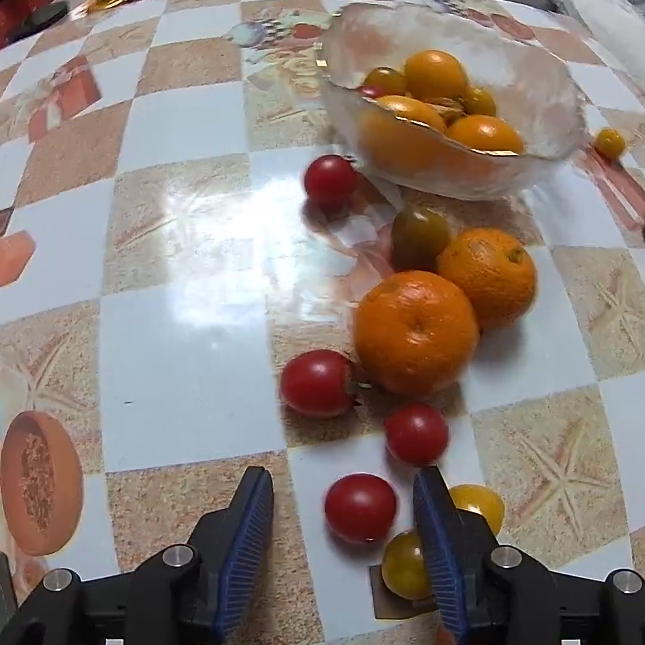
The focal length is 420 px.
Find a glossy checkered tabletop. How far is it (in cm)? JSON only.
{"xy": [178, 263], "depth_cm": 14.6}
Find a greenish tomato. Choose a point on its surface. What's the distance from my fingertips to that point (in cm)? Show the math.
Where the fingertips would meet: at (342, 479), depth ≈ 13.1 cm
Greenish tomato: at (418, 234), depth ≈ 14.1 cm
Forward = object depth − fingertip depth = 14.1 − 13.1 = 1.0 cm
Right of the fingertips ≈ 2.7 cm
Down from the fingertips ≈ -8.4 cm
Distance = √(forward² + right² + down²) = √(1.0² + 2.7² + (-8.4)²) = 8.9 cm
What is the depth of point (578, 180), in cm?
18.8
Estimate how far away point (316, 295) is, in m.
0.148
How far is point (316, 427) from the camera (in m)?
0.133
